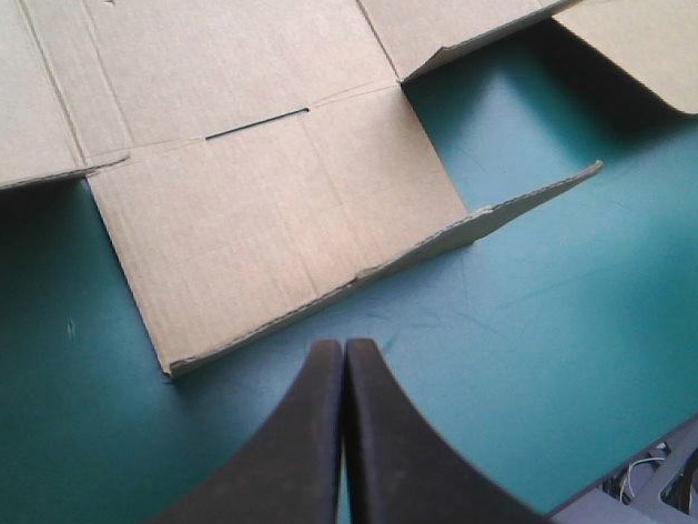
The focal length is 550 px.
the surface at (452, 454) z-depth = 0.077 m.
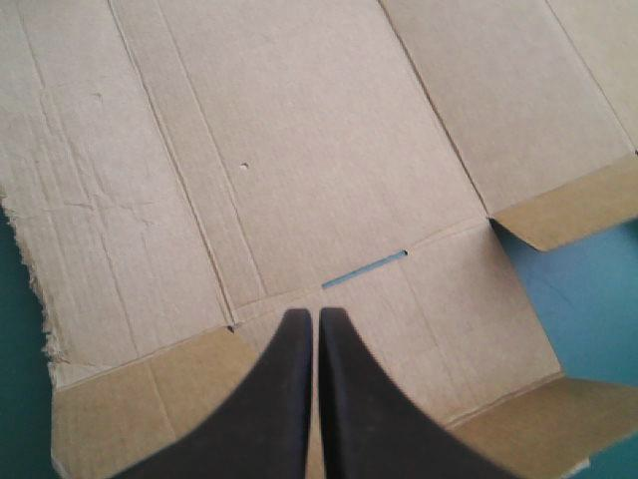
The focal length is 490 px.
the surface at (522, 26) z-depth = 0.357 m.
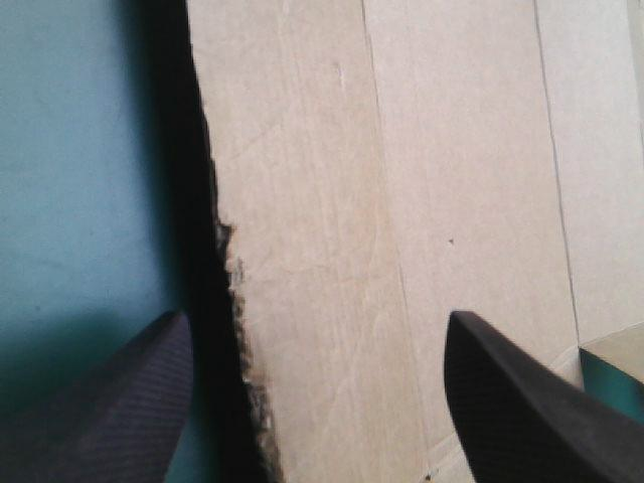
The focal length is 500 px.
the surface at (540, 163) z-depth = 0.311 m.
